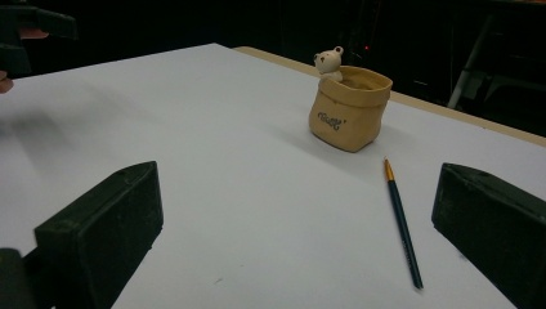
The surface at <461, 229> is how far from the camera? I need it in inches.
3 in.
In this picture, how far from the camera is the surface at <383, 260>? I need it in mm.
208 mm.
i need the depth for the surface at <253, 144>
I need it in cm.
33 cm.
